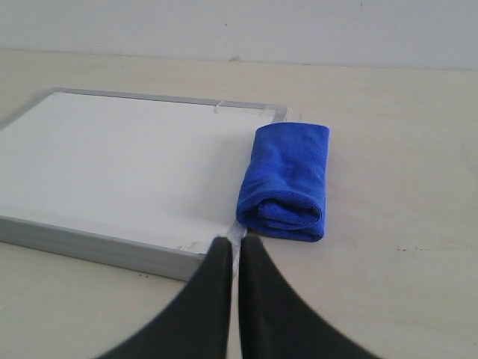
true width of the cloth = 0.08 m.
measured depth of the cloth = 0.33 m.
